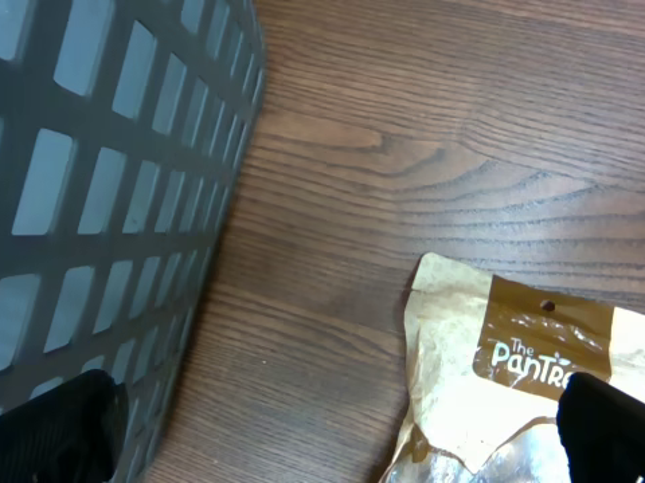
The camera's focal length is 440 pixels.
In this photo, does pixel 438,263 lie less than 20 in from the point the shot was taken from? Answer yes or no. yes
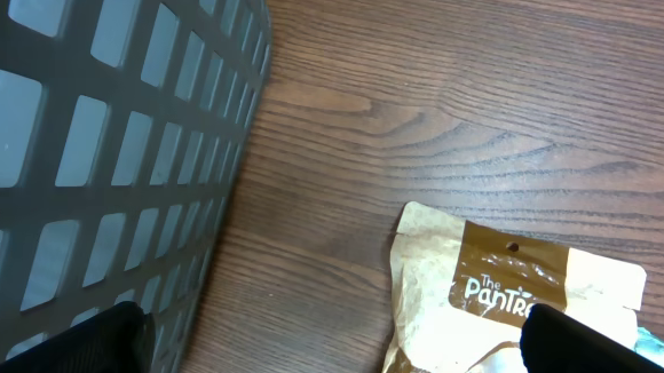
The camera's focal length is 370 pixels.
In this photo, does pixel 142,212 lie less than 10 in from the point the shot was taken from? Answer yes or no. yes
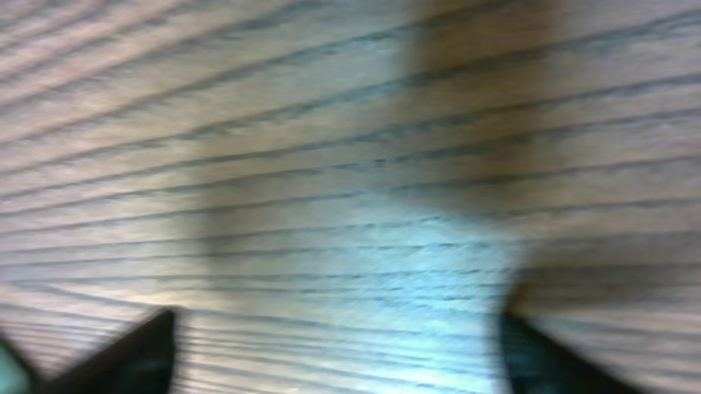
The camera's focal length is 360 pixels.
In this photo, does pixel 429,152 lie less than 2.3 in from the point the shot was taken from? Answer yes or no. no
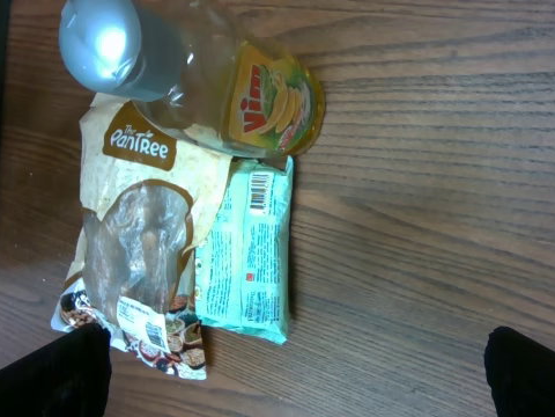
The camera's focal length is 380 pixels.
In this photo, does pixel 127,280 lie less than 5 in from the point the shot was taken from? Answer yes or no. no
